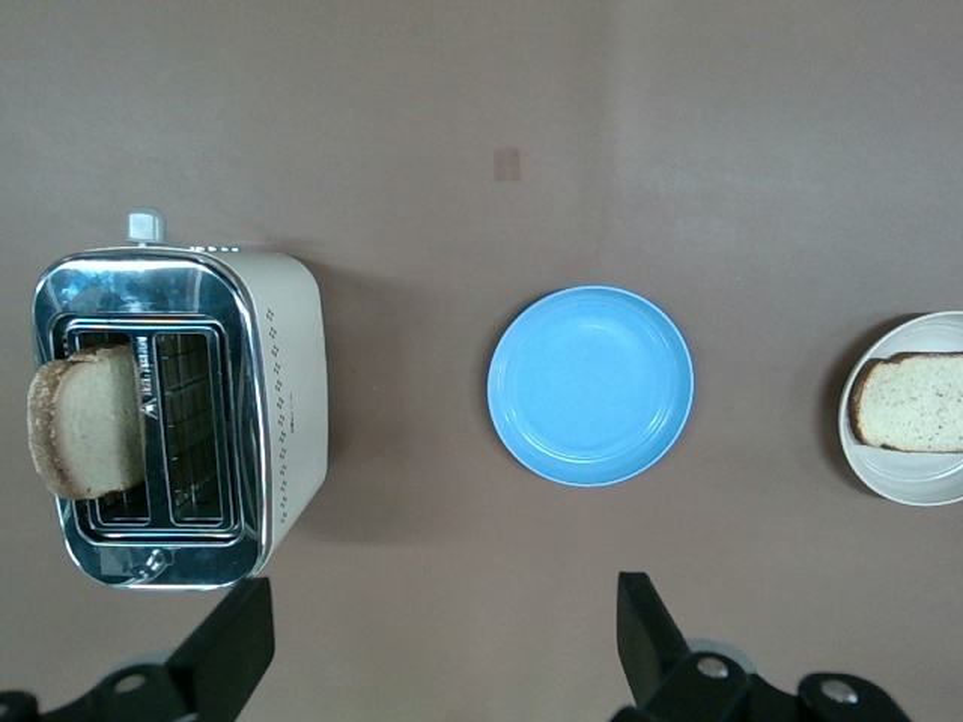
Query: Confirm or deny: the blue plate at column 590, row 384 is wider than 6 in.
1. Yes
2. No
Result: 1
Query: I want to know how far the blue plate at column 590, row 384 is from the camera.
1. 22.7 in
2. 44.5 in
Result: 1
